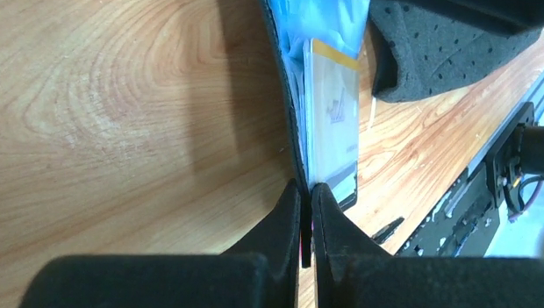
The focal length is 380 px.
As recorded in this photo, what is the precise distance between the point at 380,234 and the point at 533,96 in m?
0.465

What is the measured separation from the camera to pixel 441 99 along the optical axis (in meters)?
0.309

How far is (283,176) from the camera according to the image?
18.8cm

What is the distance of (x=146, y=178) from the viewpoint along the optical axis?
142 mm

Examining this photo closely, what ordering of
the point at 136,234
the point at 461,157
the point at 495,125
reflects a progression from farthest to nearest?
the point at 495,125, the point at 461,157, the point at 136,234

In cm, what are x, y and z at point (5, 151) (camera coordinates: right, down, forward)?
(-7.4, -0.1, 11.4)

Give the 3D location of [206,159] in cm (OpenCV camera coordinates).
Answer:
(-2.6, 0.2, 15.8)

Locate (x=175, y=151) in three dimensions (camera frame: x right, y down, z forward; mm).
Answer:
(-36, -1, 148)

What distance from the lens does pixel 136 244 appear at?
14.1 cm

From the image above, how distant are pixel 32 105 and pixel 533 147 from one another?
0.498 metres

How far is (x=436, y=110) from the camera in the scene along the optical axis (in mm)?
303

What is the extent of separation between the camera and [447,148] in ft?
1.064

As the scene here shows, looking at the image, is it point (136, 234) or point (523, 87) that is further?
point (523, 87)

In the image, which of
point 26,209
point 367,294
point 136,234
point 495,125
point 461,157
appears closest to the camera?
point 367,294

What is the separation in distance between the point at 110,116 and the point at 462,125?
0.319 meters

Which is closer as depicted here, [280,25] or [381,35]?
[280,25]

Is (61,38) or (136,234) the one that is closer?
(61,38)

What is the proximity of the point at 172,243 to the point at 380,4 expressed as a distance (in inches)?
6.50

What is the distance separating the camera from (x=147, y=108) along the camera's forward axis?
139mm

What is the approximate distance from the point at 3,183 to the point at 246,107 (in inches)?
3.52

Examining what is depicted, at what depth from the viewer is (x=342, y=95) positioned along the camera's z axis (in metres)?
0.169

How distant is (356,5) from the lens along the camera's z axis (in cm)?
16.8

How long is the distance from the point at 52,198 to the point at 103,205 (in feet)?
0.050
